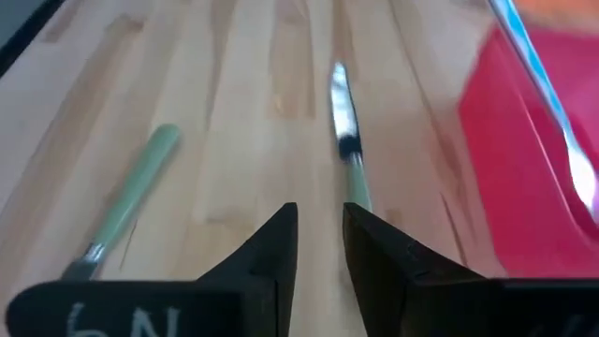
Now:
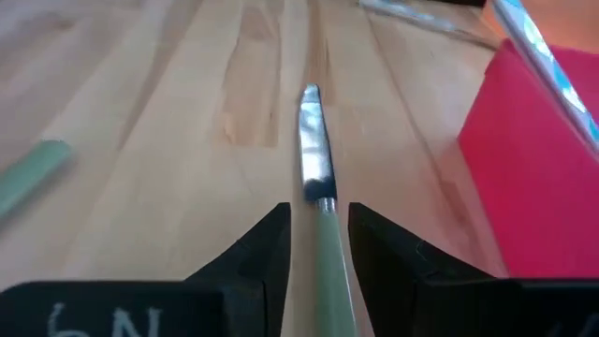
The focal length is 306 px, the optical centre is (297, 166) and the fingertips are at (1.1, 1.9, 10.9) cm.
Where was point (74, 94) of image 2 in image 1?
[163, 87]
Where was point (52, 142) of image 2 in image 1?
[167, 125]
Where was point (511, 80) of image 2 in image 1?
[496, 65]
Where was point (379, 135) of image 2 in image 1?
[393, 102]
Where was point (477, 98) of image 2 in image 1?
[472, 78]
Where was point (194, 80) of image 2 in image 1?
[246, 67]
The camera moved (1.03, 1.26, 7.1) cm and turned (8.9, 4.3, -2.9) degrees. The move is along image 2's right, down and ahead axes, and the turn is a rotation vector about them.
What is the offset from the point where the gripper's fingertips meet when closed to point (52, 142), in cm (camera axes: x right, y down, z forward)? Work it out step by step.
Match in image 1: (167, 125)
Lens distortion: small
Corrected for the turn = (167, 125) rotated by (-8.9, -4.3, 2.9) degrees = (142, 165)
Shift in x = 142 - 52 = 90 px
Pixels from centre = 142 - 297 = -155 px
Depth = (focal length * move right - pixels from centre * move ahead) / shift = (306 * 1.03 - (-155) * 7.1) / 90 = (315.18 - (-1100.5)) / 90 = 1415.68 / 90 = 15.7 cm
Right of the camera ~ -12.7 cm
Down from the camera ~ -1.2 cm
Offset = (right, down, depth) - fingertips = (-12.7, -1.2, 15.7) - (1.1, 1.9, 10.9) = (-13.8, -3.1, 4.8) cm
Would the fingertips close on that exact spot? no
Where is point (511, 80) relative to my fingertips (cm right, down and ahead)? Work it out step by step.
Match in image 1: (496, 65)
Lens distortion: small
Corrected for the turn = (496, 65) rotated by (-8.9, -4.3, 2.9) degrees = (462, 127)
Shift in x = 462 - 511 = -49 px
Pixels from centre = 462 - 297 = 165 px
Depth = (focal length * move right - pixels from centre * move ahead) / shift = (306 * 1.03 - 165 * 7.1) / (-49) = (315.18 - 1171.5) / (-49) = -856.32 / (-49) = 17.5 cm
Right of the camera ~ 12.5 cm
Down from the camera ~ -4.9 cm
Offset = (right, down, depth) - fingertips = (12.5, -4.9, 17.5) - (1.1, 1.9, 10.9) = (11.4, -6.8, 6.6) cm
Would the fingertips close on that exact spot? no
